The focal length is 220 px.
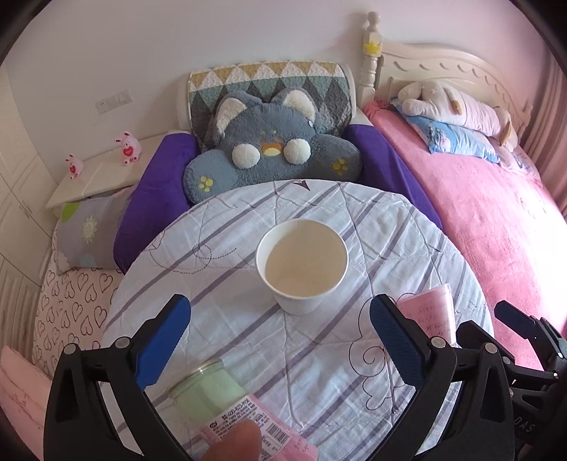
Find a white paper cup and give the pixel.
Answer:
(301, 266)

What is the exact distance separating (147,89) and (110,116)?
296 millimetres

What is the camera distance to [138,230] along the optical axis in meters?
0.496

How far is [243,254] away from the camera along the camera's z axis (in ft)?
0.899

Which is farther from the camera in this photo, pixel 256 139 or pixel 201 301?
pixel 256 139

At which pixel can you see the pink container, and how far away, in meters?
[432, 312], 0.166 meters

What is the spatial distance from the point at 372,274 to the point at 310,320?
0.097 metres

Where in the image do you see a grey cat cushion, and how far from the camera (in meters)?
[269, 149], 0.716 meters

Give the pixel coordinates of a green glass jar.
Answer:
(209, 394)

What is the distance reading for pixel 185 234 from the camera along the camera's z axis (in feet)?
0.968

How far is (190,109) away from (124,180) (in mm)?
434

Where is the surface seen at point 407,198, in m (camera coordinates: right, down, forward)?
(0.350, -0.094, 0.514)

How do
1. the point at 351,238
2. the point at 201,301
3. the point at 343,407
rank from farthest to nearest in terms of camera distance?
the point at 351,238 > the point at 201,301 > the point at 343,407

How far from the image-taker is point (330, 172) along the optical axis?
0.728 m

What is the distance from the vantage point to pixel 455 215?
49.9cm

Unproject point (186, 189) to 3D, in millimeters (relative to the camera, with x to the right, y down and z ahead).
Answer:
(-314, -150, 691)

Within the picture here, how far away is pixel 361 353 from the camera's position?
19.8 centimetres

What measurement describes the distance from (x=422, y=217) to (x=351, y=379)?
0.884 feet

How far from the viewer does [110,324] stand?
215 mm

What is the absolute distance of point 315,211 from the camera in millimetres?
311

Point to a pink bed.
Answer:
(478, 220)

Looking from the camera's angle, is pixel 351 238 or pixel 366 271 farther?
pixel 351 238
